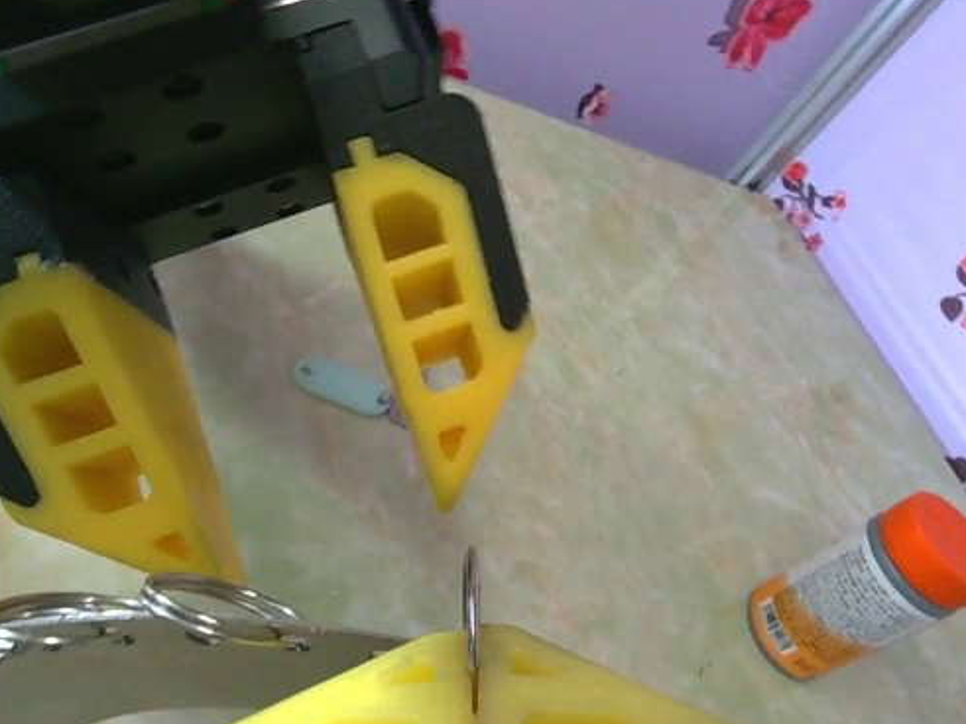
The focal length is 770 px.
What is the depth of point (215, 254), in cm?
39.5
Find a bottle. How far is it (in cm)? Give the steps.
Pixel: (866, 585)
Edges: (845, 540), (896, 638)
Size in pixels = sqrt((896 - 845)^2 + (638 - 540)^2) = 110 px
Real size ≈ 4.8 cm
Distance from the camera = focal length * real size / size in pixels = 770 * 4.8 / 110 = 33.6 cm
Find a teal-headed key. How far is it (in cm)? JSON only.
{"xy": [339, 386], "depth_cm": 37.5}
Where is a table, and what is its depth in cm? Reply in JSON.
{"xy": [650, 390], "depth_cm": 49.8}
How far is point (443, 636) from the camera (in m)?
0.087
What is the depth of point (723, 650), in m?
0.385
